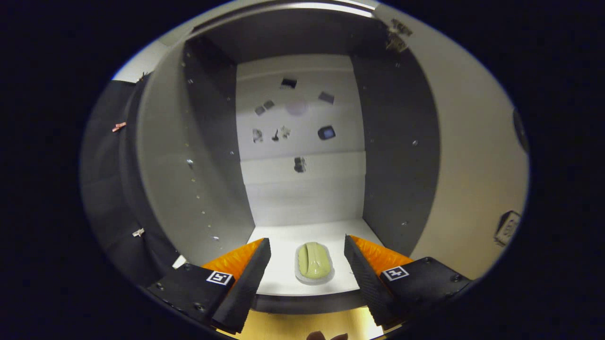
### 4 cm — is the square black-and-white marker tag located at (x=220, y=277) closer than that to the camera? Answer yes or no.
No.

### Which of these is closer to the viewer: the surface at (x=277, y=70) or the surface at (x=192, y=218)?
The surface at (x=192, y=218).

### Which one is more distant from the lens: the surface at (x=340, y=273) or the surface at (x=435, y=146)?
The surface at (x=340, y=273).

